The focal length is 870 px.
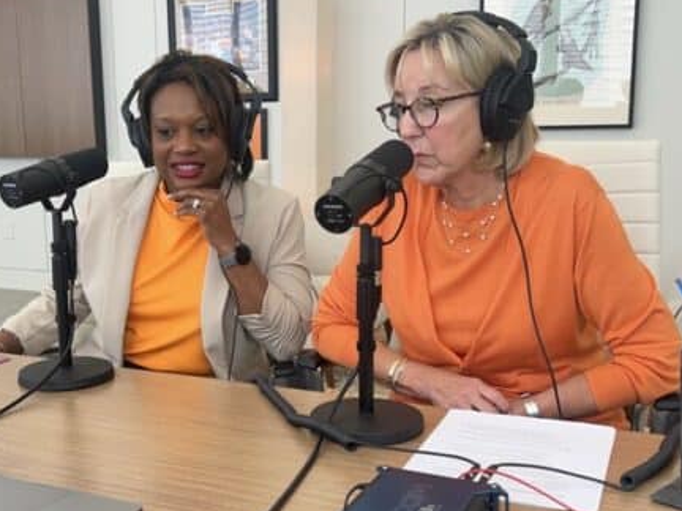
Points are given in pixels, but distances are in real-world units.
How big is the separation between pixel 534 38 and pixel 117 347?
2896 mm

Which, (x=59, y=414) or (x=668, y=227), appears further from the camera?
(x=668, y=227)

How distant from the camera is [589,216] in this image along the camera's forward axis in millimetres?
1490

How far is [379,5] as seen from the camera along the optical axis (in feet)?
13.8

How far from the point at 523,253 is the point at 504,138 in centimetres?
19

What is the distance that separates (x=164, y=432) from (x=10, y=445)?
8.2 inches

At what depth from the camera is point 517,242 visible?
152 cm

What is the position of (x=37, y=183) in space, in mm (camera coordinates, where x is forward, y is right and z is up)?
(1338, -481, 115)

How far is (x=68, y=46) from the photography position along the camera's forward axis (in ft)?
15.4

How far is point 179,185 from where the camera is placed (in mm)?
1713

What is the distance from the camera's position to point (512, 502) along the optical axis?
0.96m

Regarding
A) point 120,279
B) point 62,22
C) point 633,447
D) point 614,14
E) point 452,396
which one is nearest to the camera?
point 633,447

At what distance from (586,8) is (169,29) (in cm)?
208

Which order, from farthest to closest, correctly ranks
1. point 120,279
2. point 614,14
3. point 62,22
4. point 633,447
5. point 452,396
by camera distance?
point 62,22 → point 614,14 → point 120,279 → point 452,396 → point 633,447

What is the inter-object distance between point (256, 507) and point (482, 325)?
2.19 ft

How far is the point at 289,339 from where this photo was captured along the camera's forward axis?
163 centimetres

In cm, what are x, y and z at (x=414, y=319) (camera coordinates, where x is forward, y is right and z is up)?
(155, 13, -11)

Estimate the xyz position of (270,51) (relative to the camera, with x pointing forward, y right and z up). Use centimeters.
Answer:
(438, -36, 102)

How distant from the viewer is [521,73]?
4.86 feet

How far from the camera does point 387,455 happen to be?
42.7 inches

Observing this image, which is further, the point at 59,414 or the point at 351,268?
the point at 351,268

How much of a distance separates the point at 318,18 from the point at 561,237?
9.25ft

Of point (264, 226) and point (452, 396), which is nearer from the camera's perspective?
point (452, 396)
